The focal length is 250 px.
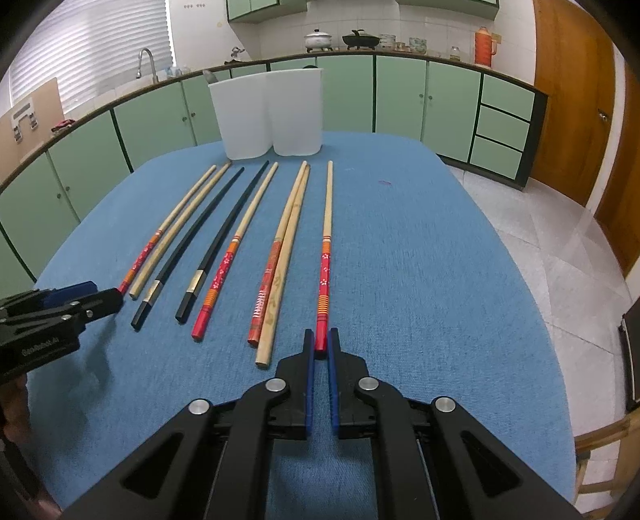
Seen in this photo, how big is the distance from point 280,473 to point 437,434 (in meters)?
0.073

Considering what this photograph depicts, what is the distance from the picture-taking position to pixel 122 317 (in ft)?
0.463

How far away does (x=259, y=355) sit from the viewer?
0.388 feet

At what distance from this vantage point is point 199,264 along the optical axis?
0.582 feet

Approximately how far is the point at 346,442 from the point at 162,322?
0.135 m

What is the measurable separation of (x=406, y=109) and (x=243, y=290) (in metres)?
1.800

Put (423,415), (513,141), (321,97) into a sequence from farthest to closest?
(513,141) > (321,97) > (423,415)

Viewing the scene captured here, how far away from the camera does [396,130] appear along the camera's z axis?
1591 millimetres

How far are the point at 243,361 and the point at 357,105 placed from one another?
1.943 metres

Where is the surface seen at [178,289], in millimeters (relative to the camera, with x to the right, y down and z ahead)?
(-104, 20, 160)

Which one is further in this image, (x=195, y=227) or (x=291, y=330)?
(x=195, y=227)

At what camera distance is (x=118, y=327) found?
135 millimetres

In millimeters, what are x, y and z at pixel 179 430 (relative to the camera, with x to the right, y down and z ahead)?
(-38, 45, 47)

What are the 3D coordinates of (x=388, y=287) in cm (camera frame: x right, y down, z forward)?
(4.3, 1.7, 15.1)

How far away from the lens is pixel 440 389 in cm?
10.1

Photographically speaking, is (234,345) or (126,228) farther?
(126,228)

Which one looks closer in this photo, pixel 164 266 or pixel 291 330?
pixel 291 330

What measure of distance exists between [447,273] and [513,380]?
0.282 ft

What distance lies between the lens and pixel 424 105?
4.420ft

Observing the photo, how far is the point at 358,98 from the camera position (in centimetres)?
155.0

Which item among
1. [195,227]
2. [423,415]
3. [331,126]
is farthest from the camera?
[331,126]

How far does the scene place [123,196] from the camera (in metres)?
0.313

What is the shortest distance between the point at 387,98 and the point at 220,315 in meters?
1.843
